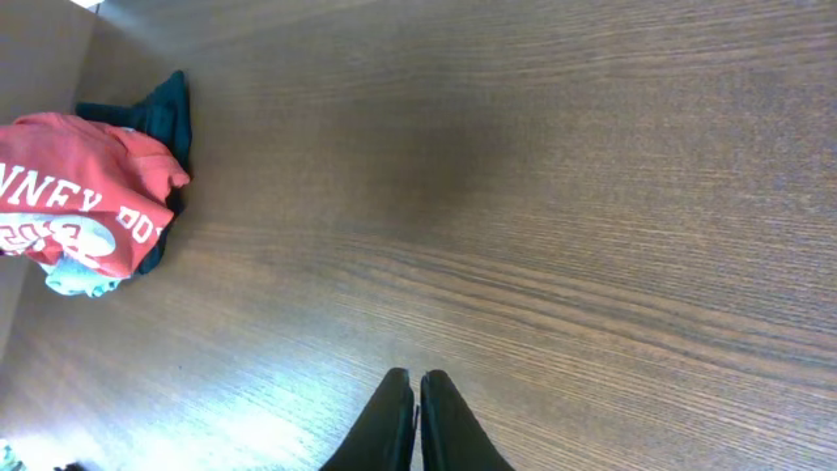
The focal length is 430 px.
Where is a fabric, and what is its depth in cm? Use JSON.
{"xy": [73, 280], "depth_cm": 51.5}
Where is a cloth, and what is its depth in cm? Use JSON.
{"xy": [92, 175], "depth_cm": 49.3}
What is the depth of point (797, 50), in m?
0.234
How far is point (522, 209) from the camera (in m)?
0.300
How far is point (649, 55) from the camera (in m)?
0.274
